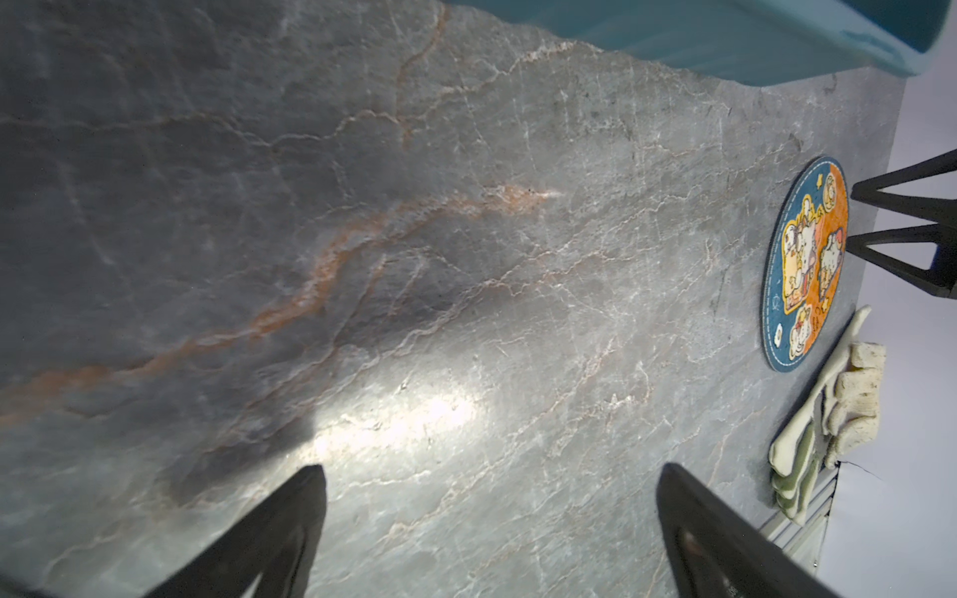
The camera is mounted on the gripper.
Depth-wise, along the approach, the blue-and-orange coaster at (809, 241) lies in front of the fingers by 21.5 cm.
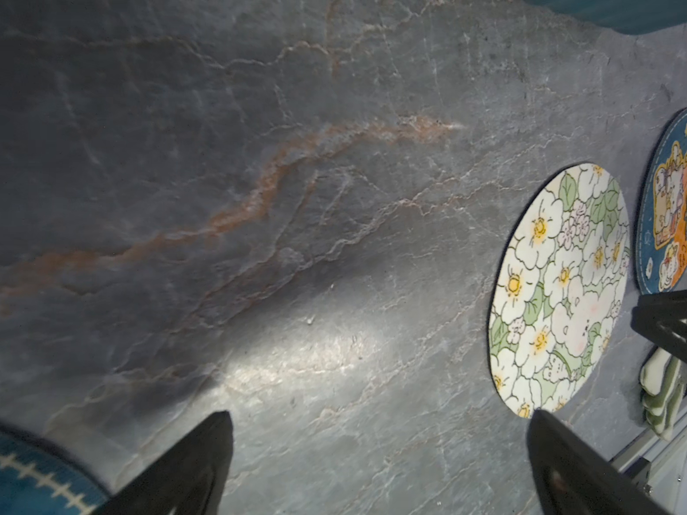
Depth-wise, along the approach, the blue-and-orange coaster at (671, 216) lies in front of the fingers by 21.6 cm.
